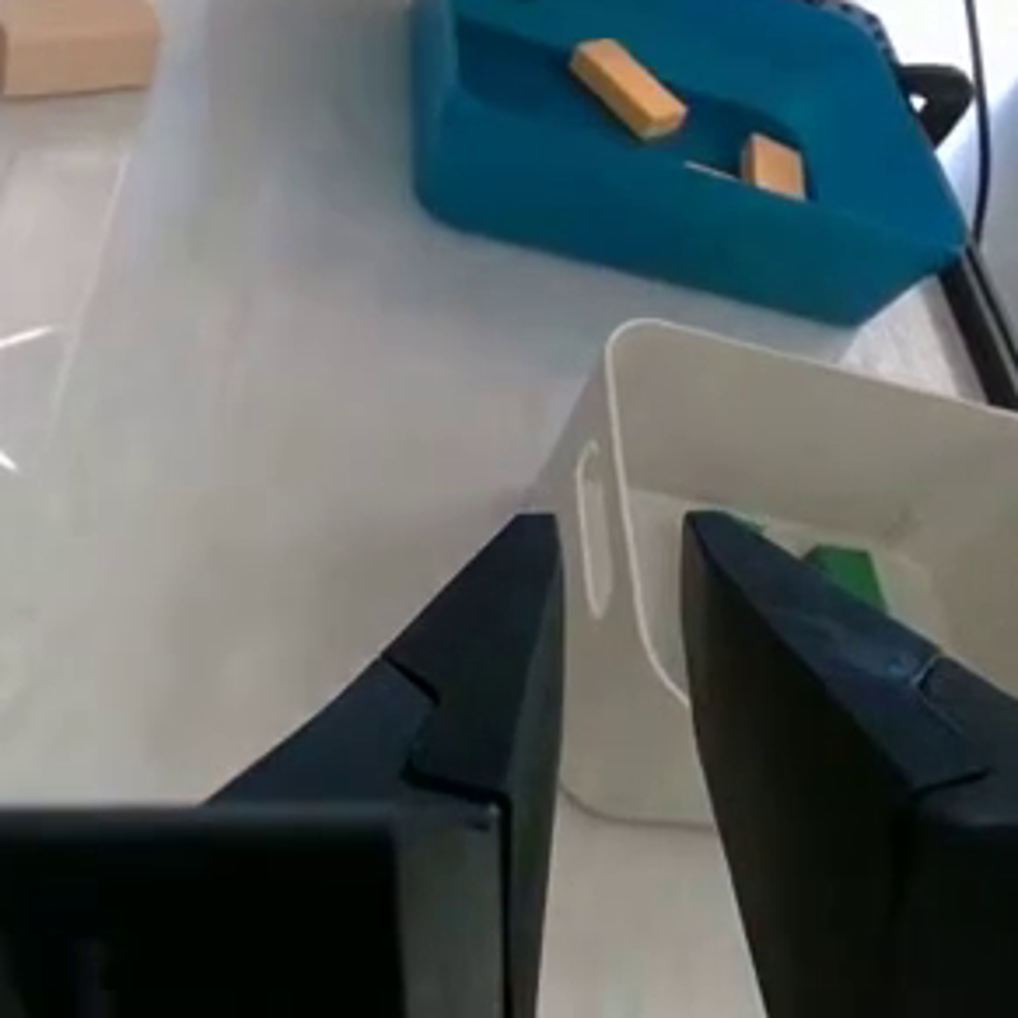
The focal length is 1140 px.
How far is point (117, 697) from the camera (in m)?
0.299
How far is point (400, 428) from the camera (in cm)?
39.6
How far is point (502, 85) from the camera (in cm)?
56.1
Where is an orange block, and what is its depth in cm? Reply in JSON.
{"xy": [652, 110], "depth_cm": 56.1}
